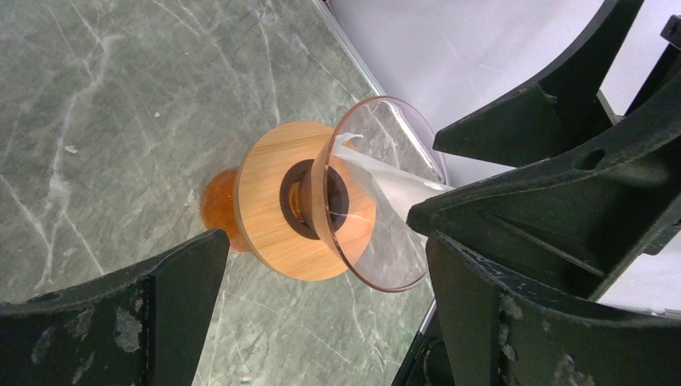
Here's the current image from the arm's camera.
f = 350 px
Prompt: How far ahead of your fingertips is the dripper at [298, 200], counting only the way the gripper faces in inches?
Response: around 3.0 in

Prompt: How far does the hand have to reach forward to get level with the filter at [386, 181] in inches?
Response: around 1.6 in

Prompt: Does the dripper at [298, 200] appear on the left or right relative to the tool tip?
Response: left

Prompt: Identify whether the filter at [386, 181] is left or right of the gripper in the image.
Response: right

